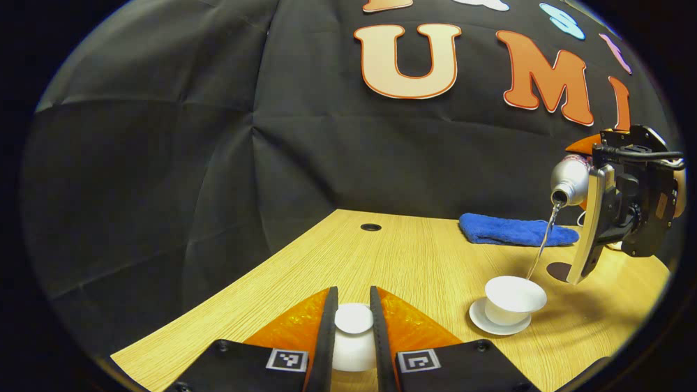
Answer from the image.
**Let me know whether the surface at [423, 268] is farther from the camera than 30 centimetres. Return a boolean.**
true

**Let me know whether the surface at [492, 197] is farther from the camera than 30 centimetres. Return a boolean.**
true

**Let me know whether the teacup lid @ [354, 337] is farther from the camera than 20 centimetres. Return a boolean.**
false

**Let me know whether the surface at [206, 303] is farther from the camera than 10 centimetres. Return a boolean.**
true

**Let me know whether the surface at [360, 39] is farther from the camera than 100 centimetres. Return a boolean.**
false

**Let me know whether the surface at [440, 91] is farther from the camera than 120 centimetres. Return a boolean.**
false

